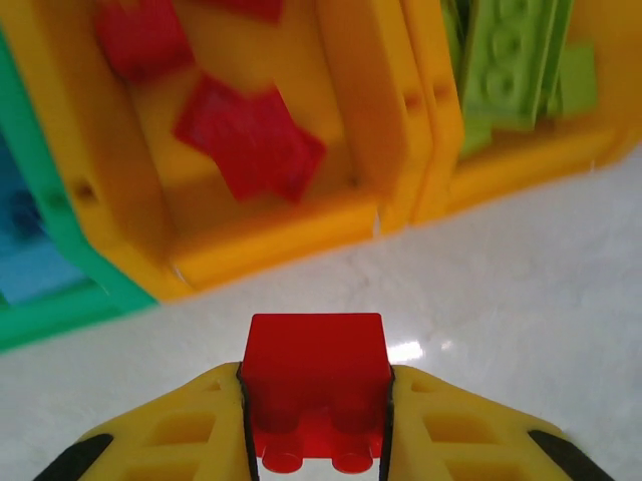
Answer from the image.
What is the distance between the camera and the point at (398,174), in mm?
152 mm
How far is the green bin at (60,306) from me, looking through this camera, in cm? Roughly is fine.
16 cm
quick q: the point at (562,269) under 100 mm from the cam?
no
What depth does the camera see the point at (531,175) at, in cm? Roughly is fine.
19 cm
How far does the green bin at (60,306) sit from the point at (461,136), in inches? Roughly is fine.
7 in
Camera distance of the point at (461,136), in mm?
138 mm
